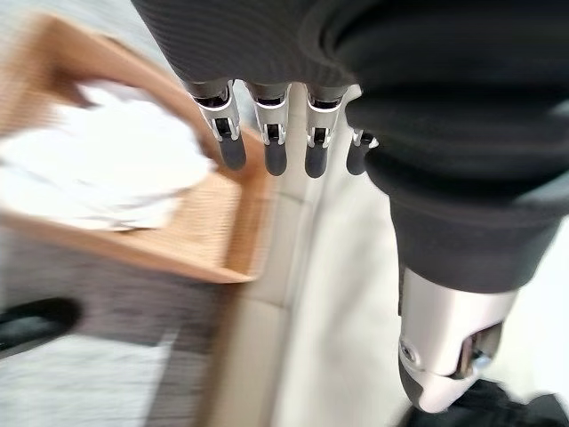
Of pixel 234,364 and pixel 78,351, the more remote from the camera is pixel 78,351.
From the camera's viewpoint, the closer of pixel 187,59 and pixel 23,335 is pixel 187,59.
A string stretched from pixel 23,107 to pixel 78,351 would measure 40.3 centimetres.
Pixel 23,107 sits 40.1 centimetres from the camera.
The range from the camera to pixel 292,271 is 47.1 centimetres.
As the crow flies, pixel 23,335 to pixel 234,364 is 32.8 centimetres.
